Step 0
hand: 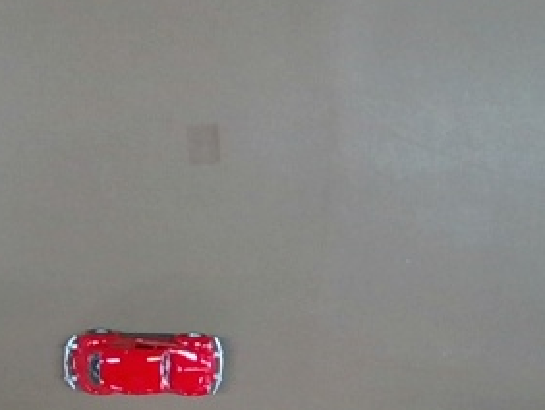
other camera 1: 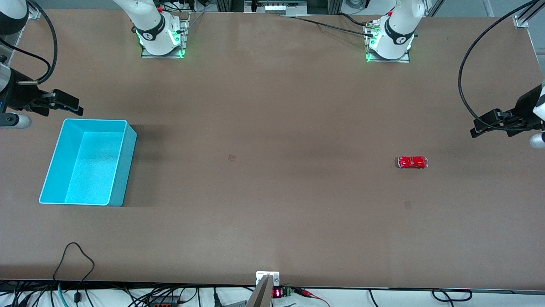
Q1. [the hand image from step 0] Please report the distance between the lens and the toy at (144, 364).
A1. 52.0 centimeters

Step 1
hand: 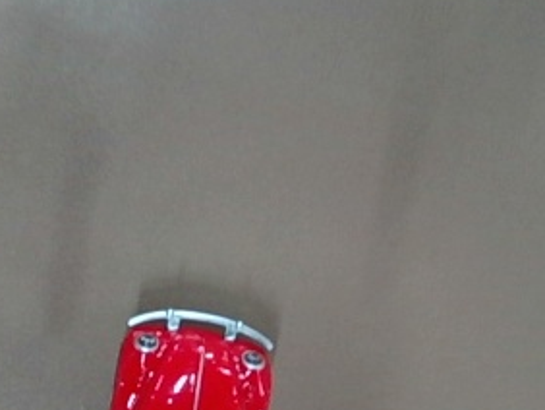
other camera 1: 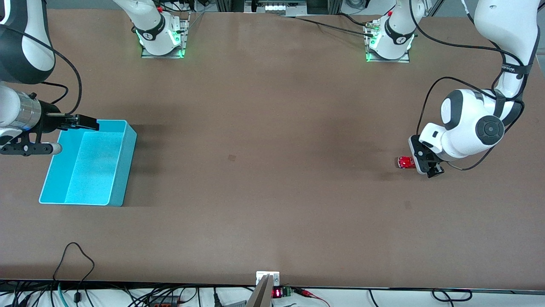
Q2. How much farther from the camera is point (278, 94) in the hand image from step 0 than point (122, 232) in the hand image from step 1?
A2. 34.6 centimeters

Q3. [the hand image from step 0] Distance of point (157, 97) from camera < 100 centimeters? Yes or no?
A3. Yes

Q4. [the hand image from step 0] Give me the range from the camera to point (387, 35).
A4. 57.6 centimeters

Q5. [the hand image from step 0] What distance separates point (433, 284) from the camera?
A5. 58.7 centimeters

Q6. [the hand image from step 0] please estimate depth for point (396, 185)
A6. 58.0 centimeters

